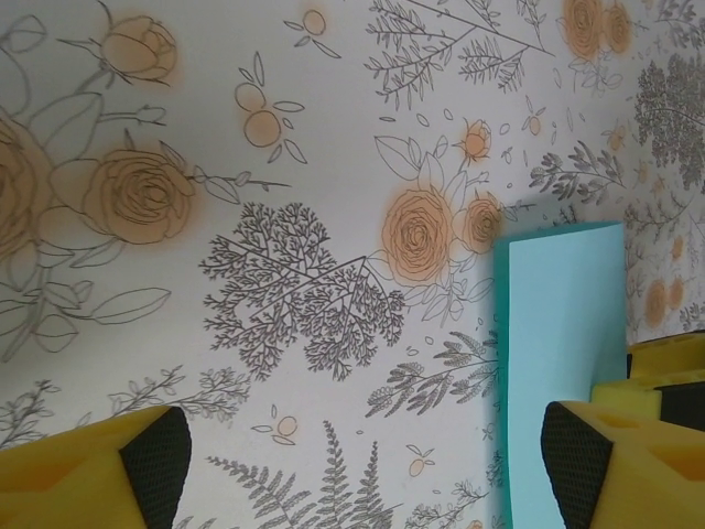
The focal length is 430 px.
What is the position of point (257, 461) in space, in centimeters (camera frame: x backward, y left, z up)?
(-14.7, 3.4, -6.7)

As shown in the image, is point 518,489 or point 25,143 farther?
point 518,489

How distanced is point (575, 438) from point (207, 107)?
0.414 ft

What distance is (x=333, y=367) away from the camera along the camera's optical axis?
0.162m

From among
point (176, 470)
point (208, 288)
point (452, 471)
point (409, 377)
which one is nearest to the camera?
point (176, 470)

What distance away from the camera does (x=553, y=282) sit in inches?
8.57

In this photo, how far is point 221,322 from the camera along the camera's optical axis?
0.136 meters

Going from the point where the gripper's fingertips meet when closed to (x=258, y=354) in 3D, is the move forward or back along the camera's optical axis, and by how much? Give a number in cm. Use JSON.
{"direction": "forward", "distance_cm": 5.0}

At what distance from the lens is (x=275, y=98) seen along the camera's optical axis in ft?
0.458

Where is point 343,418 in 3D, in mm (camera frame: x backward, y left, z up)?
(-166, 5, -59)

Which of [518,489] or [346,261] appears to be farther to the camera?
[518,489]

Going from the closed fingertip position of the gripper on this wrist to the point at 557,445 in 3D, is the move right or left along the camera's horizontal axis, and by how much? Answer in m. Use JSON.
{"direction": "right", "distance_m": 0.039}

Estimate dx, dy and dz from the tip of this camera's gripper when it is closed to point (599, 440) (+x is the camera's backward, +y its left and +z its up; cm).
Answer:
(2.1, -4.0, 0.4)

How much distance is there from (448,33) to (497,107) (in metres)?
0.043

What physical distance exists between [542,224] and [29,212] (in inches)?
8.81

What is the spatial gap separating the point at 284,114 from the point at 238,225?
0.040 m

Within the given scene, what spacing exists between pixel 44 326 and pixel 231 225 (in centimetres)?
5.6

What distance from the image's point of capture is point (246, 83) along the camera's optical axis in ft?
0.438

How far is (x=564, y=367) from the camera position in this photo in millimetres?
227

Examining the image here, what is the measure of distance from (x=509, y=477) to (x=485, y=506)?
0.068 feet

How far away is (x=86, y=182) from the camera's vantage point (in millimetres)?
111

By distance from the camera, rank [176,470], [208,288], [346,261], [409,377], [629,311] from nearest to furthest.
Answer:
[176,470] → [208,288] → [346,261] → [409,377] → [629,311]

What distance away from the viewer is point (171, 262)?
12.5 cm

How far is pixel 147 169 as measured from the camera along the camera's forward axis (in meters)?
0.120

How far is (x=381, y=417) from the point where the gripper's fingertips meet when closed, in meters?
0.089

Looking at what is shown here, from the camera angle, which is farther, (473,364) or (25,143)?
(473,364)

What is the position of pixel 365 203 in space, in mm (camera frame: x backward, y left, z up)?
(-164, -3, 24)
